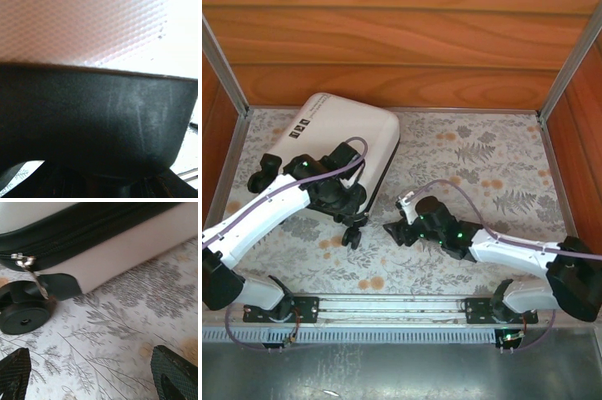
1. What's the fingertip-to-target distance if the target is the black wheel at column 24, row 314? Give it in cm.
approx. 12.4 cm
